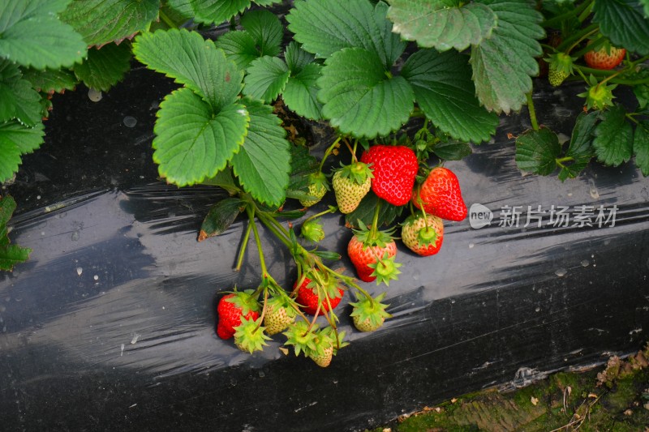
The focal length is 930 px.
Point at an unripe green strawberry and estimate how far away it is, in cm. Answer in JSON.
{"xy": [351, 186], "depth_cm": 54.7}
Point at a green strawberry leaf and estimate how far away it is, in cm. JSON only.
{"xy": [191, 64], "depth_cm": 50.0}
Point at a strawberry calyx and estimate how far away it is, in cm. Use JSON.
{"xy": [598, 95], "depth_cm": 57.9}
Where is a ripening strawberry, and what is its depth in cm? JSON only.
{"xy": [373, 255], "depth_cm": 55.7}
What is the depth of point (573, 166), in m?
0.59
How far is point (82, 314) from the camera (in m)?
0.55
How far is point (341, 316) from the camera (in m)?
0.58
